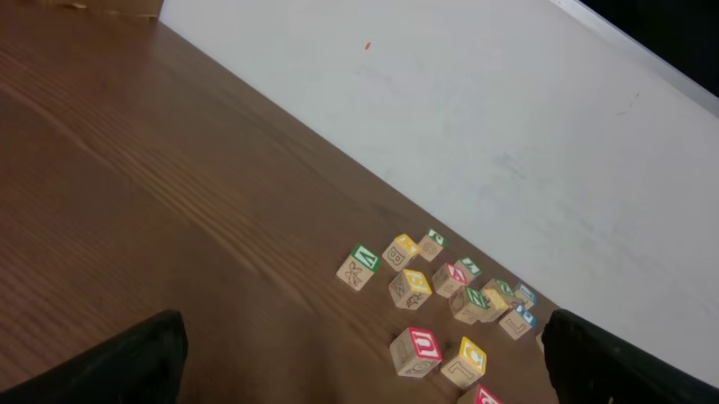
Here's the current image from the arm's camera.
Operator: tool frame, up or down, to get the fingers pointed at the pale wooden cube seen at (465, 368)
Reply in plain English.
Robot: In the end effector's frame, pointing straight at the pale wooden cube seen at (465, 368) requires the gripper to move down.
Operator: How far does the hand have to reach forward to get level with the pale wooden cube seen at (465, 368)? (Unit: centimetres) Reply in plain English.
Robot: In the pointing direction, the distance still to close between the jaws and the pale wooden cube seen at (465, 368) is 16.6 cm.
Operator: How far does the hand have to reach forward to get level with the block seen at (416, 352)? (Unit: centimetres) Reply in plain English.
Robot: In the pointing direction, the distance still to close between the jaws and the block seen at (416, 352) is 15.2 cm.
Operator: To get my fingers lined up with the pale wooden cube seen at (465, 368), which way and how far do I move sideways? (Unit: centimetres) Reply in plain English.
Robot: In the left-right direction, the pale wooden cube seen at (465, 368) is displaced from the claw by 9.7 cm to the right.
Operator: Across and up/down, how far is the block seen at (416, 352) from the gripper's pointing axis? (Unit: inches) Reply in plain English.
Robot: To center the block seen at (416, 352) on the tool axis, the gripper moves 1.8 in to the right and 7.1 in down.
